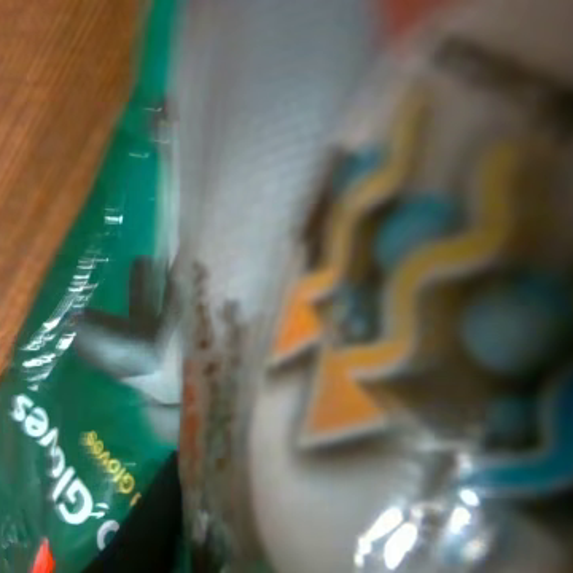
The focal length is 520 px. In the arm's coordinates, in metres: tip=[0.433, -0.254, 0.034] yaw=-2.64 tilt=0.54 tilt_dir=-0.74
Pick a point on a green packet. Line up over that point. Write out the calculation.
Green packet: at (37, 492)
Spot straight below the gripper: (256, 428)
Error right in the image ≈ -0.064 m
Error up in the image ≈ -0.021 m
Image right, in the arm's axes = (cos(yaw), sin(yaw)) = (cos(-2.64), sin(-2.64)) = (-0.877, -0.481)
Image up, in the arm's axes = (-sin(yaw), cos(yaw)) = (0.481, -0.877)
Move = error right * image right + error up * image up = -0.064 * (-0.877, -0.481) + (-0.021) * (0.481, -0.877) = (0.046, 0.049) m
Target = tip + move = (0.433, -0.254) + (0.046, 0.049) = (0.479, -0.205) m
Length of the move = sqrt(0.046^2 + 0.049^2) = 0.067 m
Lined up already (within 0.02 m)? 0.067 >= 0.02, so no
